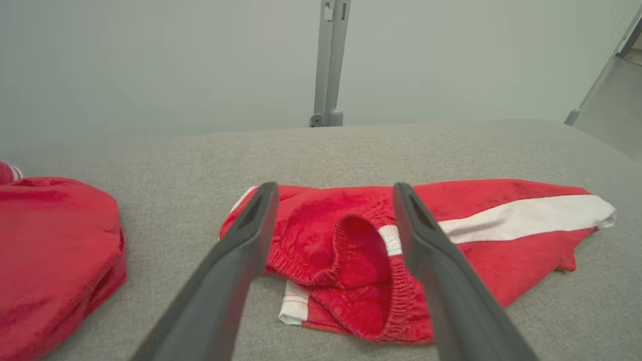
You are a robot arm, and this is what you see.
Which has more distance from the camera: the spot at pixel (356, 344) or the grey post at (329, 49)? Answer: The grey post at (329, 49) sits farther back.
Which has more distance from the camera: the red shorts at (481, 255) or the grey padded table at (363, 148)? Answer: The grey padded table sits farther back.
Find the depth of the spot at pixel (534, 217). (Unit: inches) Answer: It's roughly 10.5 inches from the lens.
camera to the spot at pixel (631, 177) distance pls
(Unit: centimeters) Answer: That's 43.0 centimeters.
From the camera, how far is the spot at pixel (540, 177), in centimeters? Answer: Around 39.2 centimeters.
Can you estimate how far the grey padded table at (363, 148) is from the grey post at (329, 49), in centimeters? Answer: Looks like 37.5 centimeters.
